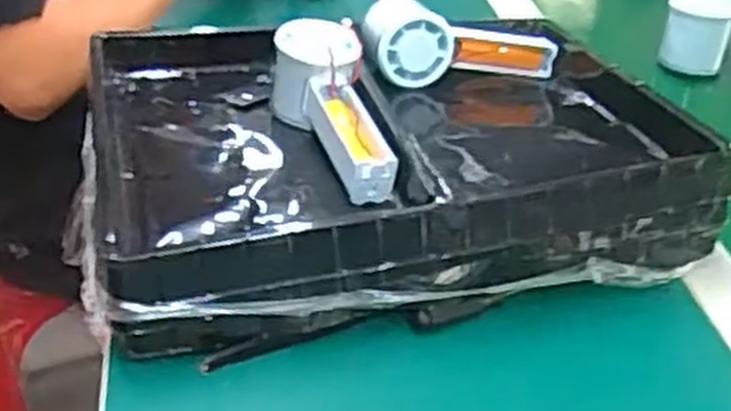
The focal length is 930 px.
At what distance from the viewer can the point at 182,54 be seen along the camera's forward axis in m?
0.702

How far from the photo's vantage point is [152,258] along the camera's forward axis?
48.4 centimetres

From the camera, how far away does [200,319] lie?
19.64 inches

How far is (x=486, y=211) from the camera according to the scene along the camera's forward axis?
0.520m

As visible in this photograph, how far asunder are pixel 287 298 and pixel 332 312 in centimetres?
2.9

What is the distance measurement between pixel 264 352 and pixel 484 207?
0.146 m

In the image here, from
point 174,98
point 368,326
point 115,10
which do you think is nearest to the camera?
point 368,326

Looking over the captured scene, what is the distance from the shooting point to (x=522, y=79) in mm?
743

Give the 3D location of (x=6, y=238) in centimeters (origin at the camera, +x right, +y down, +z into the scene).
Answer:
(-37.7, 3.4, 97.5)

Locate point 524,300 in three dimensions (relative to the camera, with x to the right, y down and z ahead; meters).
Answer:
(0.095, 0.057, 0.559)

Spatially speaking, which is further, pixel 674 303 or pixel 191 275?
pixel 674 303

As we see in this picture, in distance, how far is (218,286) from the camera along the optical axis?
496mm

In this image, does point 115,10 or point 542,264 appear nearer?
point 542,264

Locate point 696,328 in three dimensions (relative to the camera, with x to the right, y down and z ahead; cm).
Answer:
(19.1, 7.1, 54.1)

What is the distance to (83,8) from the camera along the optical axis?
0.806 metres

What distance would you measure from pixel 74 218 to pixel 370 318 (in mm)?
293

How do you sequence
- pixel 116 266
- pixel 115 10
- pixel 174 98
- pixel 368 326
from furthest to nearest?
pixel 115 10 → pixel 174 98 → pixel 368 326 → pixel 116 266

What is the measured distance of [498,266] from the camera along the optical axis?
537 mm

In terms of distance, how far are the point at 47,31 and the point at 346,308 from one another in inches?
15.96

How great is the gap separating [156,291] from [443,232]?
15.8cm

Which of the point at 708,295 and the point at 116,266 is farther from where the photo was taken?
the point at 708,295

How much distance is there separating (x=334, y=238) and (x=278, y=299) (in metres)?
0.045

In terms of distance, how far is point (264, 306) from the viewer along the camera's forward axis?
505 mm
